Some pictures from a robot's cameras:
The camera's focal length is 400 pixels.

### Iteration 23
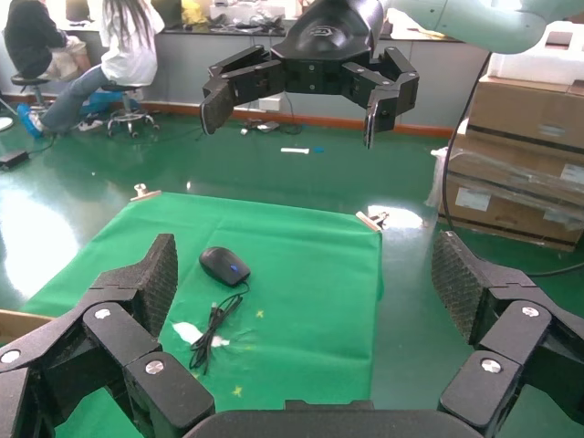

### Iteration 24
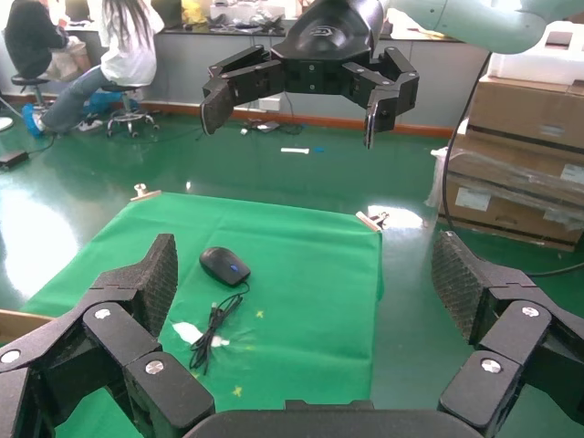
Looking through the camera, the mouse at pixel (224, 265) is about 71 cm away.
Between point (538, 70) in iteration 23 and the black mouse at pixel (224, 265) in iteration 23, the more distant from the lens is point (538, 70) in iteration 23.
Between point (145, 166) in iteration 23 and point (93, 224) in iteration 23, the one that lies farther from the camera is point (145, 166) in iteration 23.
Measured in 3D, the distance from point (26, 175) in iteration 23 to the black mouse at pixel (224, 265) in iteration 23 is 236 cm.
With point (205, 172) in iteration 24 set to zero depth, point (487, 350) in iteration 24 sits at -243 cm.
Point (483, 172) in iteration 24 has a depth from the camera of 181 cm.
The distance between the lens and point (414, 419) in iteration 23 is 7 cm.
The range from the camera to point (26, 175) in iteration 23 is 244 cm.
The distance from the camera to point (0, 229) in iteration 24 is 199 cm.
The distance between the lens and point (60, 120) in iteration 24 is 291 cm.
